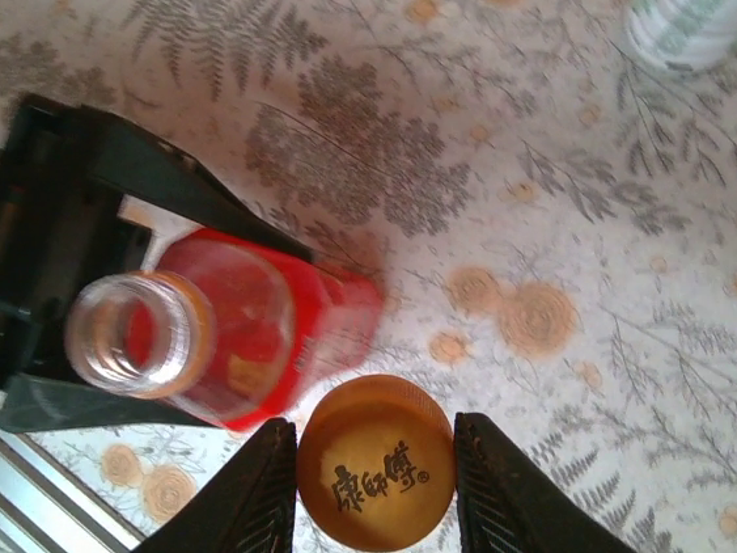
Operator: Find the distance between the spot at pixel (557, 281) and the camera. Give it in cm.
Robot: 30.7 cm
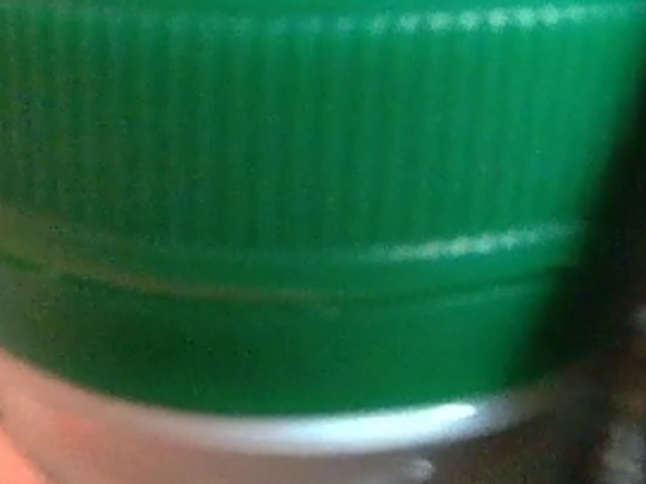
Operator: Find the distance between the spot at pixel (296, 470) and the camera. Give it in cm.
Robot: 6.2 cm
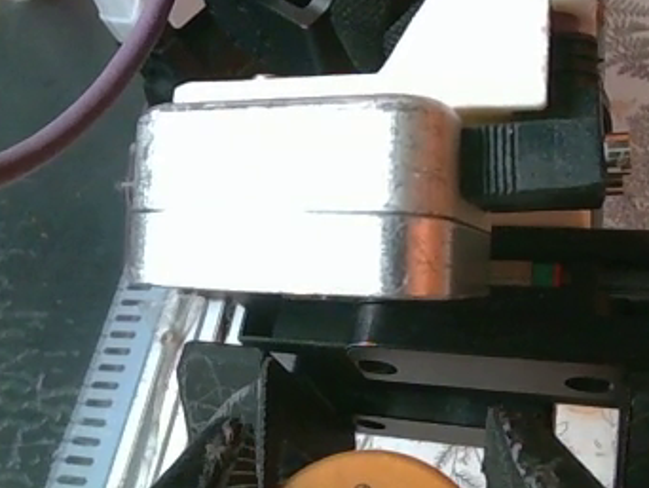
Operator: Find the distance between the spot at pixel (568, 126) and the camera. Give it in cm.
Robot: 8.3 cm
